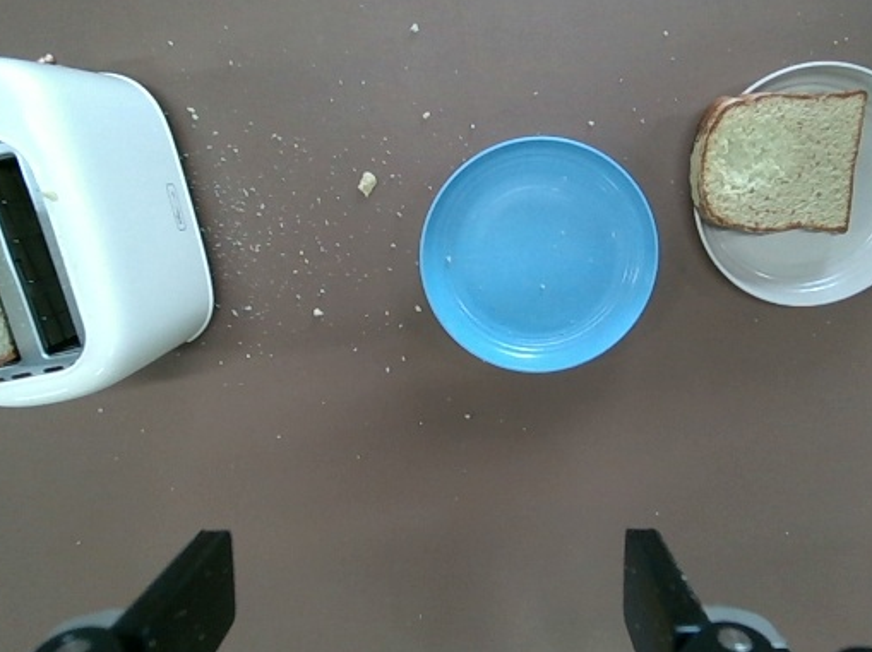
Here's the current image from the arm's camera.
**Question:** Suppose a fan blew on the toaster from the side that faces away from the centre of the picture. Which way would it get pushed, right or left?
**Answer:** right

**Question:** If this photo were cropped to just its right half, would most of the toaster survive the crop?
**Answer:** no

